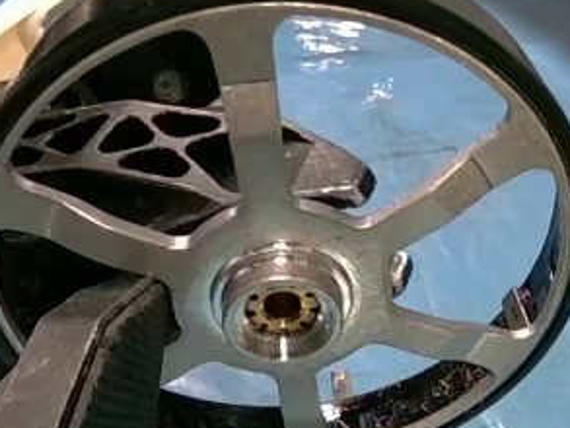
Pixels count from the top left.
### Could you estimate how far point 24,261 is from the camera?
Its depth is about 11.3 cm.

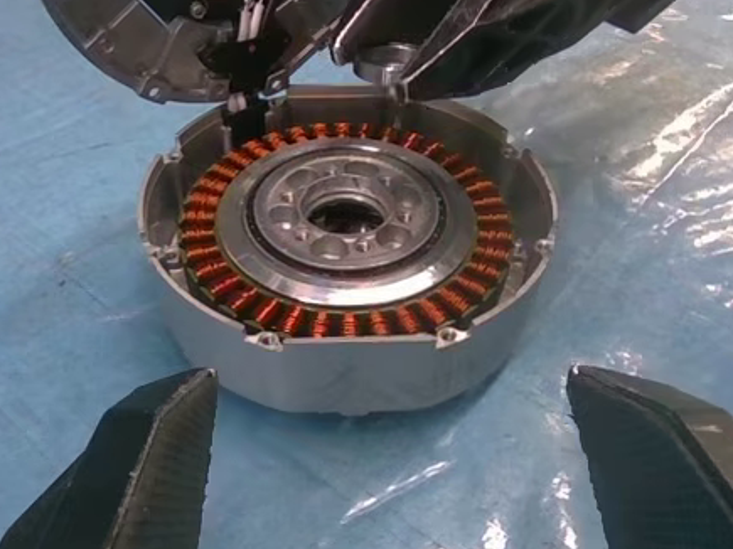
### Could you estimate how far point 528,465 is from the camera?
Its depth is about 14.1 cm.

